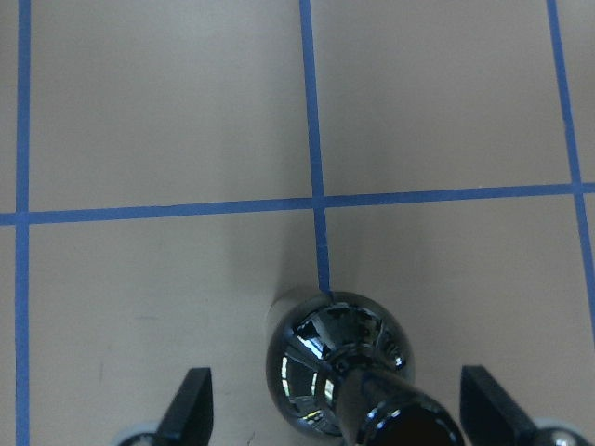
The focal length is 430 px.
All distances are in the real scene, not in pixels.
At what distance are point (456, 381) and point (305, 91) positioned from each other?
284 mm

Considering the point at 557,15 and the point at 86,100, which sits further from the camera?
the point at 557,15

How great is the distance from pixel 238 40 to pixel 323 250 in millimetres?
200

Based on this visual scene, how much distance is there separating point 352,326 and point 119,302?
0.23 metres

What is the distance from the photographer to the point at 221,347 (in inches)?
13.80

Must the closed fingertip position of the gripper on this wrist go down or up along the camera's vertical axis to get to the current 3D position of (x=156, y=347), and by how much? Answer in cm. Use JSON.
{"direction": "down", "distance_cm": 4.2}

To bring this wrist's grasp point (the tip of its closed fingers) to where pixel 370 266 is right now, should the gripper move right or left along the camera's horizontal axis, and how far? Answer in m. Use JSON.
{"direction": "right", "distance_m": 0.048}

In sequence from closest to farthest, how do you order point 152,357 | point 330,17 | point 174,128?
point 152,357 → point 174,128 → point 330,17

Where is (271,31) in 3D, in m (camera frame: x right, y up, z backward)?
(-0.026, 0.171, -0.385)

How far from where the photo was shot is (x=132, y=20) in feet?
1.22

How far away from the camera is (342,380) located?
154mm

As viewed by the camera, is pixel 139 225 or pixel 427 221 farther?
pixel 427 221

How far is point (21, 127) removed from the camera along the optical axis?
35.3 cm

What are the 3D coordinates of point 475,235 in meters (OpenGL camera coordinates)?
(0.155, -0.012, -0.384)

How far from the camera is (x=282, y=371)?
0.632ft

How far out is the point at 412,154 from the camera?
386 mm

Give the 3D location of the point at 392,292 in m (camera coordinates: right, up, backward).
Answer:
(0.079, -0.060, -0.370)

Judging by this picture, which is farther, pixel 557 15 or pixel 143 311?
pixel 557 15

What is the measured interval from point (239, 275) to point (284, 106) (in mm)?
152

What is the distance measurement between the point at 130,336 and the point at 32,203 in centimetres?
13.5

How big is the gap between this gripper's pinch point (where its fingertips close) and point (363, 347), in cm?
2.4

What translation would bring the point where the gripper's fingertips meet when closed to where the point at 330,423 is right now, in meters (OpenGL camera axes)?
(0.000, -0.023, -0.014)

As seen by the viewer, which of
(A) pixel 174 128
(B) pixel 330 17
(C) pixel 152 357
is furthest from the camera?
(B) pixel 330 17

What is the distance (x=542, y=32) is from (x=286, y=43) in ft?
0.81

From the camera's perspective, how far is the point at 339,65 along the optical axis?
15.27 inches

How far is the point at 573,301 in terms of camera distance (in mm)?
386

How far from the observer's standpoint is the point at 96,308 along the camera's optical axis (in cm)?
34.4
